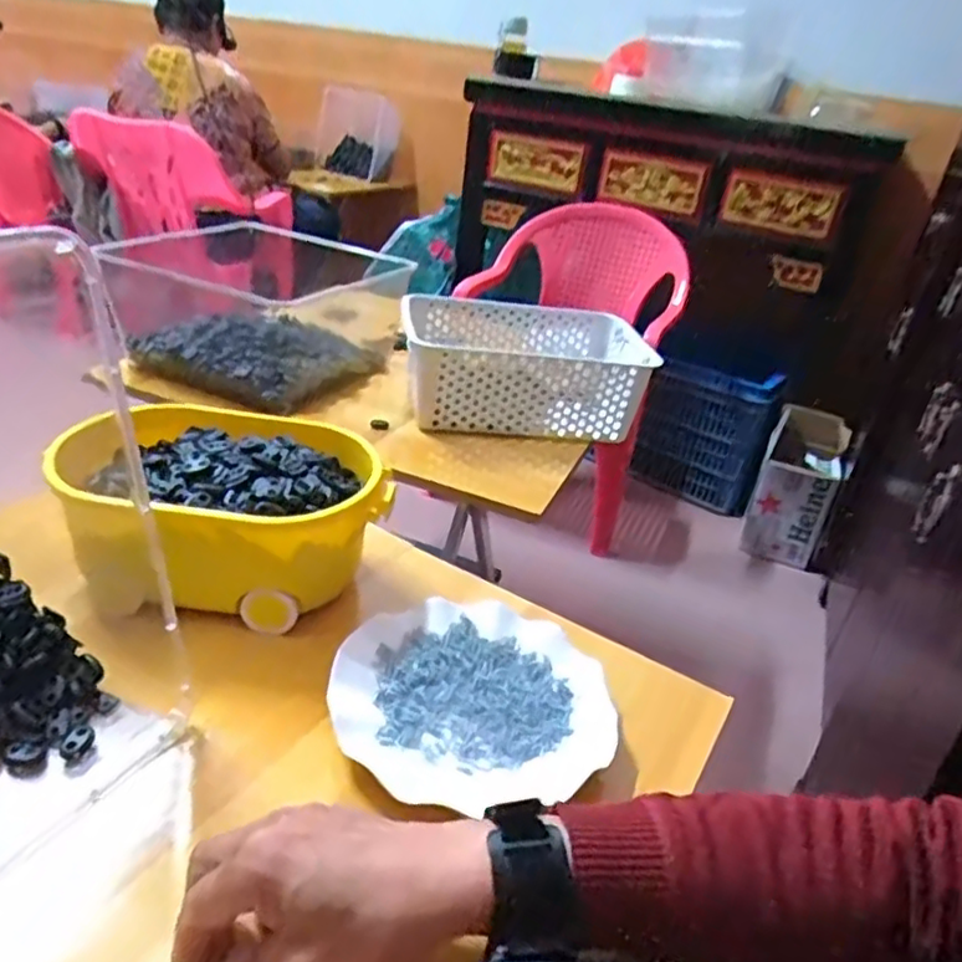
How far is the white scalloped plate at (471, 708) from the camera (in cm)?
50.5
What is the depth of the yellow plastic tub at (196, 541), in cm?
58.8
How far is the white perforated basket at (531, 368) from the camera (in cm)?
96.3
